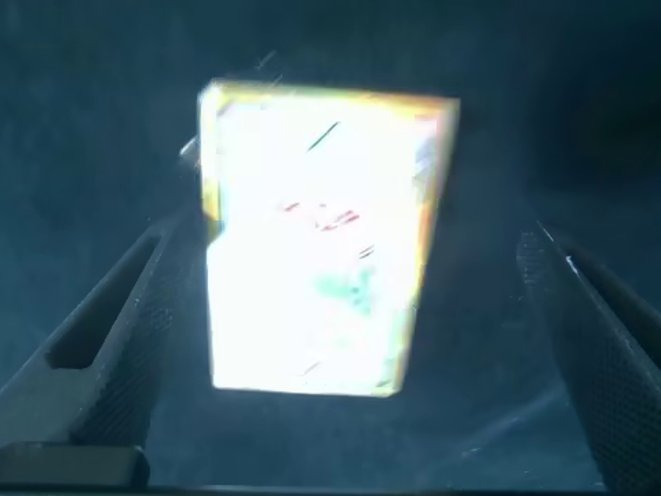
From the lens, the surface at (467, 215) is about thirteen centimetres away.
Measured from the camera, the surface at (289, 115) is ten centimetres away.
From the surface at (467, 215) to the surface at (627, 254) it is five centimetres.
